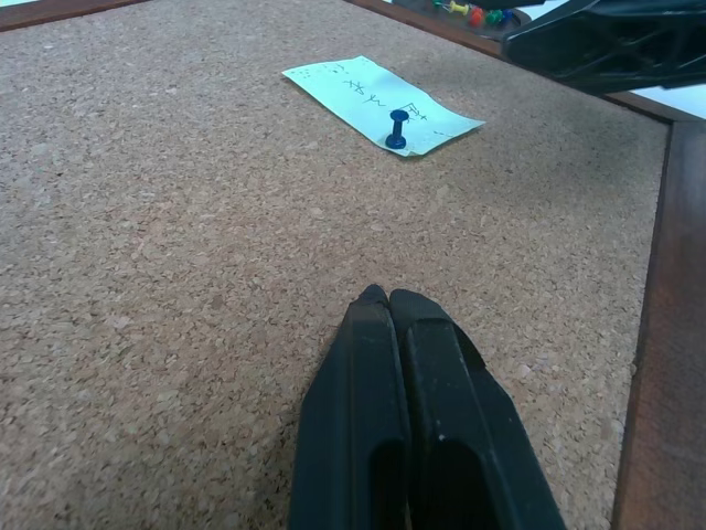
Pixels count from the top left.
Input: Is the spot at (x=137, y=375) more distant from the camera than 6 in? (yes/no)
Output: No
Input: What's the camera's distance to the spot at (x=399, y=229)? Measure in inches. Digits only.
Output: 5.2
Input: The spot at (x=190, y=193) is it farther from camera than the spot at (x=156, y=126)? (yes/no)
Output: No
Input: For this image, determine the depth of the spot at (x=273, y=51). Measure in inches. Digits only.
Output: 8.0
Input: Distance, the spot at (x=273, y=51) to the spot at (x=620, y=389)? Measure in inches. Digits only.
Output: 7.7
